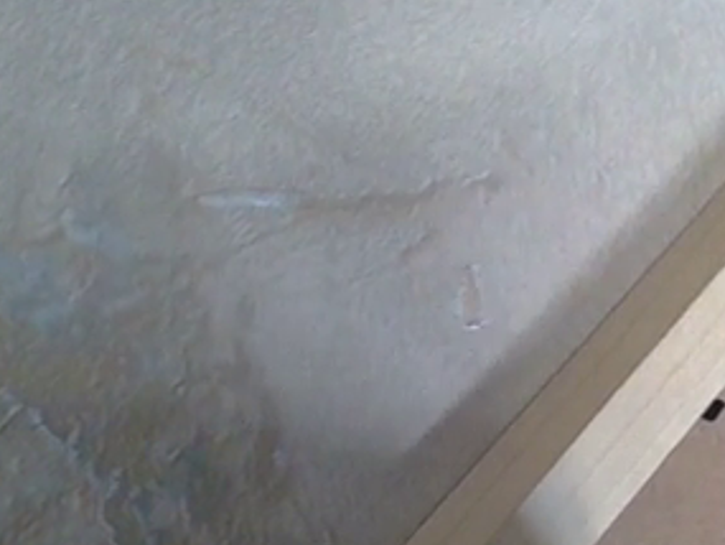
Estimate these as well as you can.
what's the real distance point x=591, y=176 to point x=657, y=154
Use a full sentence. The distance of point x=591, y=176 from point x=657, y=154 is about 1.4 centimeters.
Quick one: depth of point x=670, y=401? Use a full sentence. Point x=670, y=401 is at a depth of 16.5 centimeters.
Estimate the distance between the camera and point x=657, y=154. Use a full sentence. The z-distance from the camera to point x=657, y=154 is 17.3 centimeters.
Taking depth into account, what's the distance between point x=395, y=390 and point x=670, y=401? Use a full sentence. In the real scene, point x=395, y=390 and point x=670, y=401 are separated by 4.4 centimeters, point to point.
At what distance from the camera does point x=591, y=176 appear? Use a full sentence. The depth at point x=591, y=176 is 16.7 centimeters.
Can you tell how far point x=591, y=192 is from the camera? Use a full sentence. The depth at point x=591, y=192 is 16.8 centimeters.
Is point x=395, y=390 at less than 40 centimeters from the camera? Yes
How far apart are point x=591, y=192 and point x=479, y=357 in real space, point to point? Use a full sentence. A straight line from point x=591, y=192 to point x=479, y=357 would be 3.1 centimeters long.
